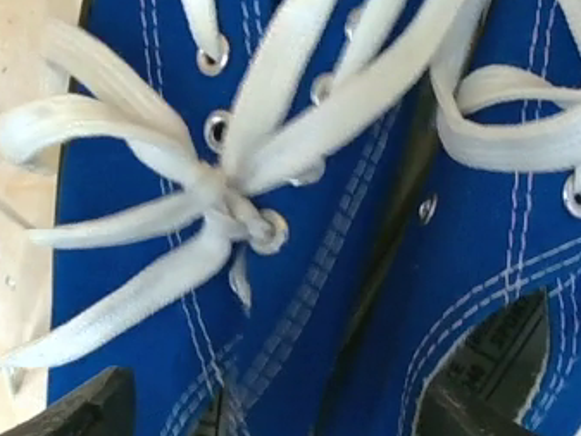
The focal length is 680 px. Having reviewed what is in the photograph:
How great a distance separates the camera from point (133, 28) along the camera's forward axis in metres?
0.162

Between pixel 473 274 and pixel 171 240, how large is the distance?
0.216ft

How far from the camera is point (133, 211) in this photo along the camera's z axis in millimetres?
146

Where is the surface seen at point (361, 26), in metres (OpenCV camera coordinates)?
(0.014, -0.039, 0.142)

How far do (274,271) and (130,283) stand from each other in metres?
0.034

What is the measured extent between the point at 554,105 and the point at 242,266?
0.070 metres

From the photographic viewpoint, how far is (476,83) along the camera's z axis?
14.2 cm

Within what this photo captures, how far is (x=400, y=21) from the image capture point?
5.74 inches

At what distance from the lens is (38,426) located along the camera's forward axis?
0.102 meters

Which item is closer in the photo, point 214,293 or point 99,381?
point 99,381

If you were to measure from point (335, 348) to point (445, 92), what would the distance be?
60mm

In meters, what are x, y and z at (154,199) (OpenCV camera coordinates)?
(-0.030, -0.004, 0.148)

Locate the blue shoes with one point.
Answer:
[257,199]

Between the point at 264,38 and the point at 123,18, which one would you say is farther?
the point at 123,18

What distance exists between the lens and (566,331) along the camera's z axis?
0.149 metres

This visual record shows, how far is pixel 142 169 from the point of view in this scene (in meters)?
0.150

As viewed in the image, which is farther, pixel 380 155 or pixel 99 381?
pixel 380 155

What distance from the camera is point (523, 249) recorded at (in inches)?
5.24
